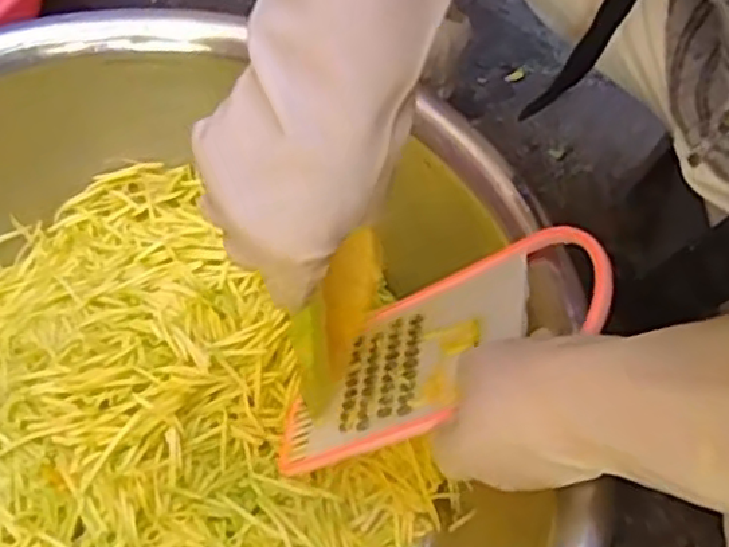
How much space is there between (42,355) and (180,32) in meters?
0.242

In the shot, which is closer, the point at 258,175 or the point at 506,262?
the point at 258,175

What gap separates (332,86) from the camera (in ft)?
1.095

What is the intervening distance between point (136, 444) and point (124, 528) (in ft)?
0.187

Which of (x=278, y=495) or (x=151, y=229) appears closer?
(x=278, y=495)

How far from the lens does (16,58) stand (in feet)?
1.956

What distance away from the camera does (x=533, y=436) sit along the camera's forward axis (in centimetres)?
37.8

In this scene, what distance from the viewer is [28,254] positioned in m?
0.671

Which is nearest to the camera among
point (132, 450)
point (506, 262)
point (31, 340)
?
point (506, 262)

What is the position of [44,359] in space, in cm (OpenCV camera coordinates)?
(-22.0, 5.9, 59.2)

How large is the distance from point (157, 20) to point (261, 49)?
279 mm

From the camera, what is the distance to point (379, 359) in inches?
21.78

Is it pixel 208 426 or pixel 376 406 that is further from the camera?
pixel 208 426

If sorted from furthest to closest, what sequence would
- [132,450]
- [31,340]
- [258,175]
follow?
[31,340] > [132,450] > [258,175]

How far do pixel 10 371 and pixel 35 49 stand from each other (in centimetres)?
22.2

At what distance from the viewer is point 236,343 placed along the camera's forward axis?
0.592 metres

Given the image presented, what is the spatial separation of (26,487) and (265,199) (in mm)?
334

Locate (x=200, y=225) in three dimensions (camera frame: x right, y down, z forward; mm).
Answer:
(-124, -36, 647)

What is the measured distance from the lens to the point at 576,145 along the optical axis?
2.488 ft

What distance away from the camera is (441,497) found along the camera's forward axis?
0.582 meters

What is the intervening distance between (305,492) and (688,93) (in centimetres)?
39.1

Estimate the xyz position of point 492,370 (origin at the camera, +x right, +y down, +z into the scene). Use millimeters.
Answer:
(60, 45, 398)

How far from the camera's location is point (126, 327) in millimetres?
592
